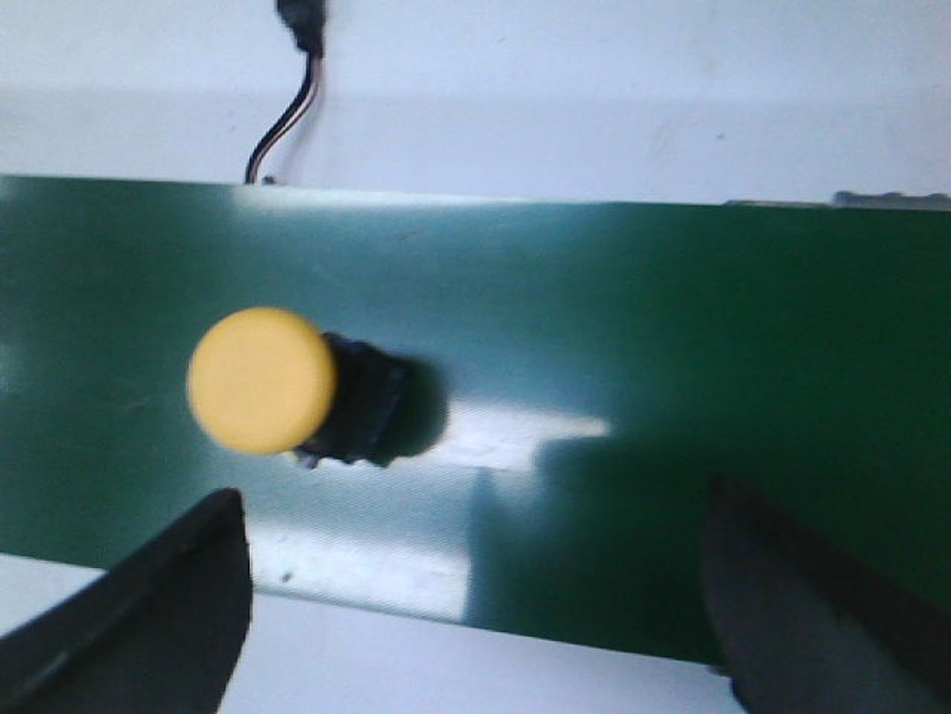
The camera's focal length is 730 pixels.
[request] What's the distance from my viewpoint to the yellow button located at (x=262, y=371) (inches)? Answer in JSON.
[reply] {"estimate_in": 7}
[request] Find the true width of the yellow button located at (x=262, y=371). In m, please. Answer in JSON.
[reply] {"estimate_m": 0.04}
